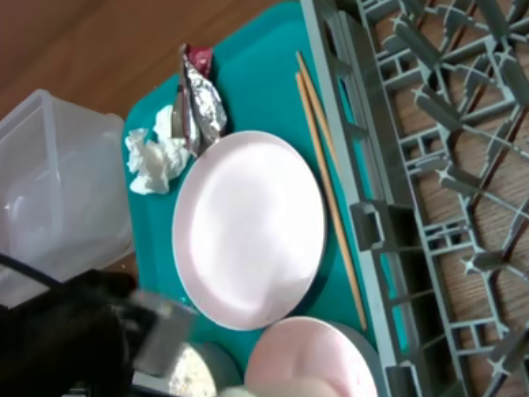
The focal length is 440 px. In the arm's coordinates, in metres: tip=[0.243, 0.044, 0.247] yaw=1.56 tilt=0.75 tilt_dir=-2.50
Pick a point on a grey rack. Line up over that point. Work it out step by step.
Grey rack: at (427, 384)
Going straight down, the gripper lands at: (507, 266)
Offset right in the image ≈ -0.040 m
Offset up in the image ≈ -0.067 m
Image right, in the arm's axes = (cos(yaw), sin(yaw)) = (cos(1.56), sin(1.56)) = (0.011, 1.000)
Image up, in the arm's axes = (-sin(yaw), cos(yaw)) = (-1.000, 0.011)
Move = offset right × image right + offset up × image up = -0.040 × (0.011, 1.000) + (-0.067) × (-1.000, 0.011) = (0.067, -0.041) m
Goal = tip + move = (0.243, 0.044) + (0.067, -0.041) = (0.310, 0.003) m
Length of the move = √(0.067² + (-0.041)²) = 0.079 m
Already lined up (within 0.02 m)? 0.079 ≥ 0.02, so no
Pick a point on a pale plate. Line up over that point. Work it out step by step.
Pale plate: at (248, 224)
Going straight down, the gripper lands at: (507, 266)
Offset right in the image ≈ -0.242 m
Offset up in the image ≈ 0.030 m
Image right, in the arm's axes = (cos(yaw), sin(yaw)) = (cos(1.56), sin(1.56)) = (0.011, 1.000)
Image up, in the arm's axes = (-sin(yaw), cos(yaw)) = (-1.000, 0.011)
Move = offset right × image right + offset up × image up = -0.242 × (0.011, 1.000) + 0.030 × (-1.000, 0.011) = (-0.033, -0.242) m
Goal = tip + move = (0.243, 0.044) + (-0.033, -0.242) = (0.210, -0.198) m
Length of the move = √((-0.033)² + (-0.242)²) = 0.244 m
Already lined up (within 0.02 m)? 0.244 ≥ 0.02, so no
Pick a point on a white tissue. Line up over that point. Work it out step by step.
White tissue: at (158, 158)
Going straight down, the gripper lands at: (507, 266)
Offset right in the image ≈ -0.351 m
Offset up in the image ≈ 0.101 m
Image right, in the arm's axes = (cos(yaw), sin(yaw)) = (cos(1.56), sin(1.56)) = (0.011, 1.000)
Image up, in the arm's axes = (-sin(yaw), cos(yaw)) = (-1.000, 0.011)
Move = offset right × image right + offset up × image up = -0.351 × (0.011, 1.000) + 0.101 × (-1.000, 0.011) = (-0.105, -0.350) m
Goal = tip + move = (0.243, 0.044) + (-0.105, -0.350) = (0.138, -0.306) m
Length of the move = √((-0.105)² + (-0.350)²) = 0.365 m
Already lined up (within 0.02 m)? 0.365 ≥ 0.02, so no
